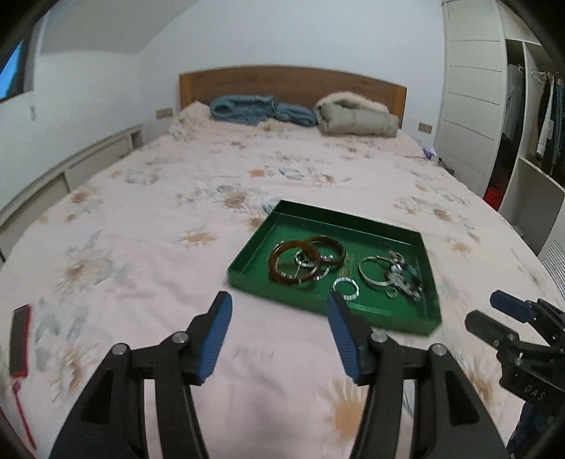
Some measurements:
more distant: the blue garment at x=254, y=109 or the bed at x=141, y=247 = blue garment
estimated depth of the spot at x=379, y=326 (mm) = 242
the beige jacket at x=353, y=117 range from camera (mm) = 1093
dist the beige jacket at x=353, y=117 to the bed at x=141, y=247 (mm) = 1257
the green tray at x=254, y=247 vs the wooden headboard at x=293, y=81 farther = wooden headboard
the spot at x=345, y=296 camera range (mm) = 288
